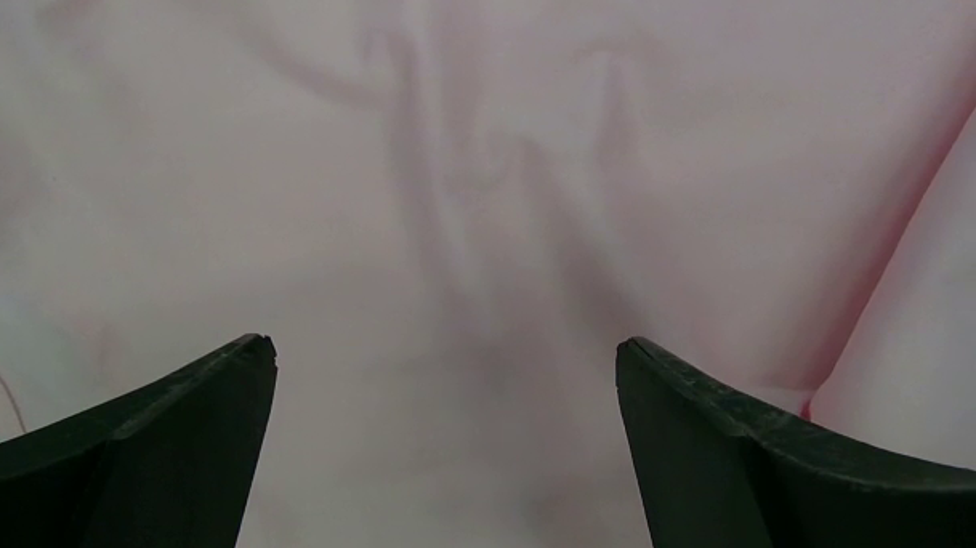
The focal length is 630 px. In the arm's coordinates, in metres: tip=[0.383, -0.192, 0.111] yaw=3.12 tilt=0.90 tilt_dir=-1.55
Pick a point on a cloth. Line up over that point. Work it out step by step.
Cloth: at (452, 140)
Spot straight below the gripper: (468, 323)
Error right in the picture ~ -0.004 m
Error up in the picture ~ 0.069 m
Picture right, in the arm's axes = (cos(yaw), sin(yaw)) = (cos(3.12), sin(3.12)) = (-1.000, 0.022)
Picture up, in the arm's axes = (-sin(yaw), cos(yaw)) = (-0.022, -1.000)
Move = error right * picture right + error up * picture up = -0.004 * (-1.000, 0.022) + 0.069 * (-0.022, -1.000) = (0.002, -0.069) m
Goal = tip + move = (0.383, -0.192) + (0.002, -0.069) = (0.385, -0.261) m
Length of the move = sqrt(0.002**2 + (-0.069)**2) = 0.069 m
Lined up to begin with (within 0.02 m)? 0.069 >= 0.02, so no
